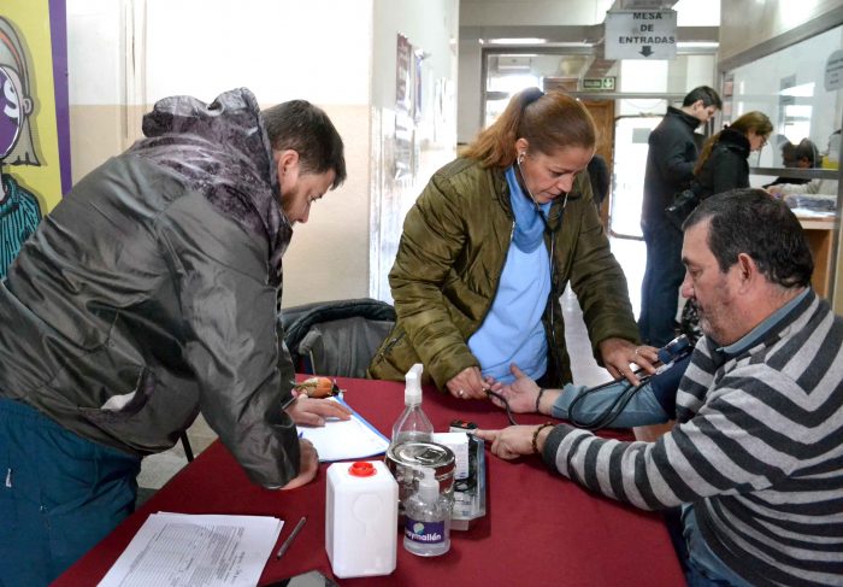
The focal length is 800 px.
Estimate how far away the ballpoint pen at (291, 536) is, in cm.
114.9
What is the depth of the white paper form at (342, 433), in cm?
156.5
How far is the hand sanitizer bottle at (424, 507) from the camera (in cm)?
112.8
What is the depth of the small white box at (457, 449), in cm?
135.1
